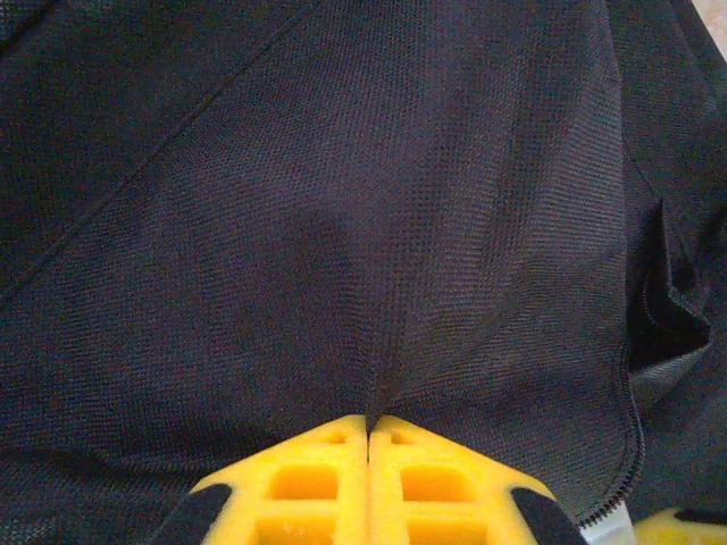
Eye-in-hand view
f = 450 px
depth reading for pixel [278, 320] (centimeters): 10.5
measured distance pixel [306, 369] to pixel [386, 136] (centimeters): 5.9
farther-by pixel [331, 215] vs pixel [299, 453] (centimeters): 2.9
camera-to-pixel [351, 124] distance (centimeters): 10.8
